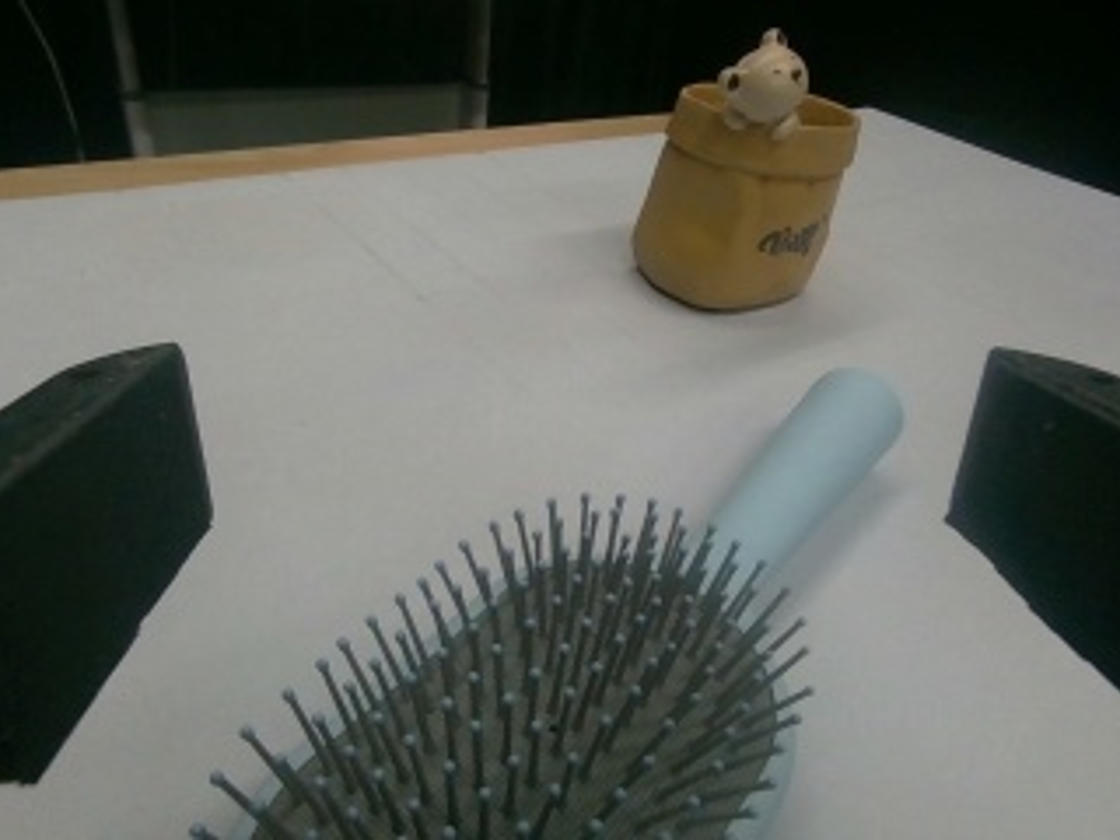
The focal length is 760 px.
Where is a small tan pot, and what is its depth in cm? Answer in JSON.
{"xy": [740, 201], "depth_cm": 29.5}
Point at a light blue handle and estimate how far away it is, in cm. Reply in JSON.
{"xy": [838, 428], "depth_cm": 21.8}
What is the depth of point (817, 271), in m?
0.37
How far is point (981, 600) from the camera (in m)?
0.20
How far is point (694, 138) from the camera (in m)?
0.29
